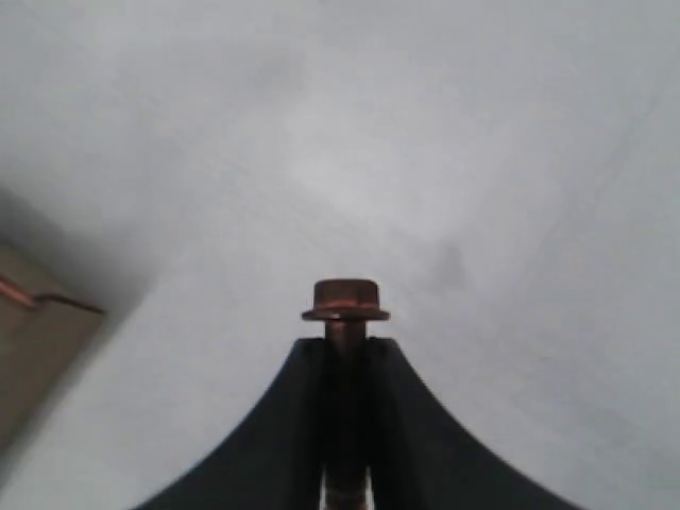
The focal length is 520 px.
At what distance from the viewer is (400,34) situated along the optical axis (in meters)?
0.297

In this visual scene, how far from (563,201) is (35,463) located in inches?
11.36

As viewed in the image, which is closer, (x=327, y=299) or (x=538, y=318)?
(x=327, y=299)

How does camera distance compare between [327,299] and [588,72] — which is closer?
[327,299]

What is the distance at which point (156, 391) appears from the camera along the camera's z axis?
0.836 ft

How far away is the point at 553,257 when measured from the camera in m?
0.266

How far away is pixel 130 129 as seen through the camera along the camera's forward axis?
285 mm

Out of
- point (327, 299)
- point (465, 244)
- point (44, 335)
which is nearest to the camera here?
point (327, 299)

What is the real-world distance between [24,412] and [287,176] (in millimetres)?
167

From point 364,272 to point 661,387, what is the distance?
0.150 metres

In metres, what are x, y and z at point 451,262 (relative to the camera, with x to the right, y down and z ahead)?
(0.056, 0.015, 0.266)

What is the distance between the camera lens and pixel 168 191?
27.7 cm

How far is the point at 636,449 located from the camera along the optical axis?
0.805ft

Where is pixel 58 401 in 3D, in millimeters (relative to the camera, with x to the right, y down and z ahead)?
(-135, 81, 255)

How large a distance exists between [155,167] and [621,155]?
246mm

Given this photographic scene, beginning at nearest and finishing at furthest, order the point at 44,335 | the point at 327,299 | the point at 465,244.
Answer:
1. the point at 327,299
2. the point at 44,335
3. the point at 465,244

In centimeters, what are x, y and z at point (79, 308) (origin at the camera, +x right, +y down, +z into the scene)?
(-12.0, 3.5, 24.2)

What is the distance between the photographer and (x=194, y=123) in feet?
0.936

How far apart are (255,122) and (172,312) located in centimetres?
10.9

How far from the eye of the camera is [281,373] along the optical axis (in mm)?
98

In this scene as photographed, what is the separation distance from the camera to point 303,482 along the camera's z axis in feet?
0.217

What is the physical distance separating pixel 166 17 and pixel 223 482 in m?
0.292
